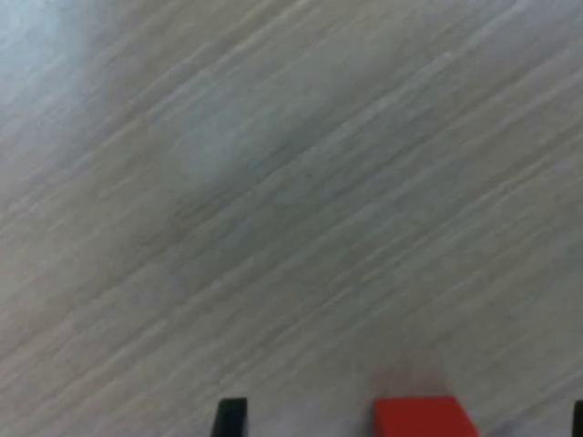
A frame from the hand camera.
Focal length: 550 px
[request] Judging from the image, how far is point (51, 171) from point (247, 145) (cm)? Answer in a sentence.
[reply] The real-world distance between point (51, 171) and point (247, 145) is approximately 6.0 cm.
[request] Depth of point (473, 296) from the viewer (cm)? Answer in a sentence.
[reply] Point (473, 296) lies at roughly 17.2 cm from the camera.
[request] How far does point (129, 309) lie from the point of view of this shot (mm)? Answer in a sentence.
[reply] The estimated depth of point (129, 309) from the camera is 174 mm.
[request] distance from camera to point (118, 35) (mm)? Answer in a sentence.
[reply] From the lens, point (118, 35) is about 166 mm away.
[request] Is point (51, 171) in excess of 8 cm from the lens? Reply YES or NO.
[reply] YES
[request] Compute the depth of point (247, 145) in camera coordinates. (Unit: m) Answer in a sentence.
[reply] Point (247, 145) lies at roughly 0.169 m from the camera.
